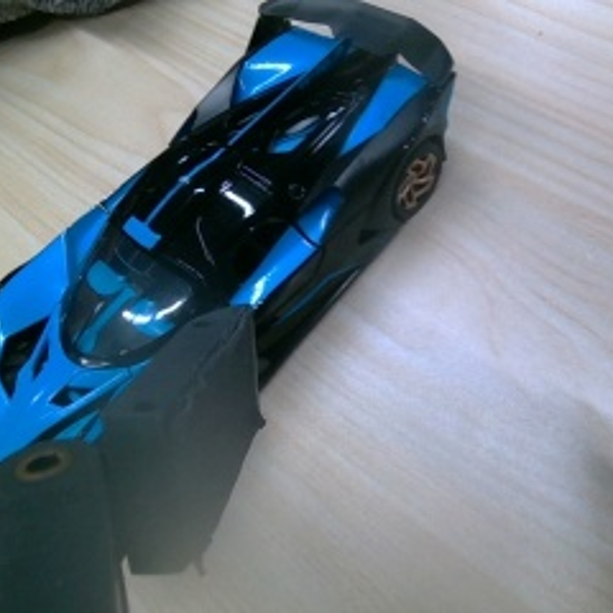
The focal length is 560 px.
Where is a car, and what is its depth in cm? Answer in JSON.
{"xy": [249, 223], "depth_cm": 12.9}
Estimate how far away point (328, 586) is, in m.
0.118
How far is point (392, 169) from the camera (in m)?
0.138
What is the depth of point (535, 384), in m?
0.131
